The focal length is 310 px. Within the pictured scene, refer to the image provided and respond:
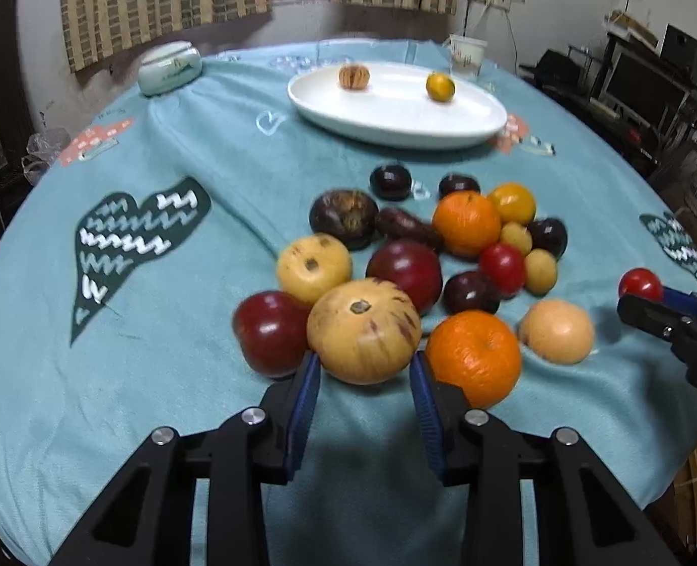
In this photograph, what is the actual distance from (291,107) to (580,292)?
0.35 metres

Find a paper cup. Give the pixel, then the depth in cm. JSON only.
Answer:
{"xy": [467, 56], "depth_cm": 40.7}

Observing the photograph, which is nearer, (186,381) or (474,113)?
(186,381)

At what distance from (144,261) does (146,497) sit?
0.18 m

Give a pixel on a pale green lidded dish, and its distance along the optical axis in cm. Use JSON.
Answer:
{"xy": [170, 68], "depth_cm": 39.5}

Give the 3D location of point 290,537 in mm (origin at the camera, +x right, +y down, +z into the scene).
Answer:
(-25, 105, 94)

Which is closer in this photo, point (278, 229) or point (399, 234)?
point (399, 234)

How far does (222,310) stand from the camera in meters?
0.17

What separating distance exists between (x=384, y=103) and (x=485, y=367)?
0.34 metres

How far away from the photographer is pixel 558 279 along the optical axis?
182 mm

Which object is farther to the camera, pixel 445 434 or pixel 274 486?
pixel 274 486

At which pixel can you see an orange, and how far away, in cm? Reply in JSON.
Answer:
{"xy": [472, 358], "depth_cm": 11.5}

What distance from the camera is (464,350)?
11.7 centimetres

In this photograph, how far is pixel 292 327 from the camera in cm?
12.8

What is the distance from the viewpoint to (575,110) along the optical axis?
80.2 cm

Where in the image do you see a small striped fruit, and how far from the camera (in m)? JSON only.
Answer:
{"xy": [354, 77], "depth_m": 0.337}

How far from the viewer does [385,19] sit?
0.87 metres

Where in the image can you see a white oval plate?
(399, 126)

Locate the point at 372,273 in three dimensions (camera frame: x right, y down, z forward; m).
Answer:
(0.012, -0.005, 0.149)

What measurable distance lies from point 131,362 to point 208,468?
0.385ft

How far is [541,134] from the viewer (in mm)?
324

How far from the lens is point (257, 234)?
200 mm

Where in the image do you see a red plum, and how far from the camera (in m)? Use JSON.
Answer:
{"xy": [271, 333], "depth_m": 0.124}
